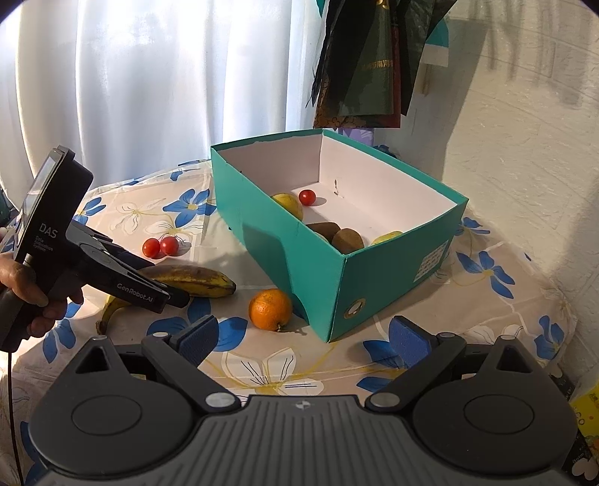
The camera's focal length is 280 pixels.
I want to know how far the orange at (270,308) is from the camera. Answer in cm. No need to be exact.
Maybe 25 cm.
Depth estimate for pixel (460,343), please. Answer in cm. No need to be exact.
The camera is 8 cm from pixel (460,343).
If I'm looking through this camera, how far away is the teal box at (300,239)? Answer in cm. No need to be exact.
23 cm.
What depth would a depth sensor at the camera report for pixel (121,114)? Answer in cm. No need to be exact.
The camera is 46 cm from pixel (121,114).
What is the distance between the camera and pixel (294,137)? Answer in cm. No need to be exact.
Maybe 44 cm.
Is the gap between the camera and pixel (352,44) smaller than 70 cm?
Yes
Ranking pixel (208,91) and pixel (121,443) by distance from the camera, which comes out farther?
Pixel (208,91) sits farther back.
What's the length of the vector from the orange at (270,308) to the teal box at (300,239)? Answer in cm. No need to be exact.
It's about 7 cm.
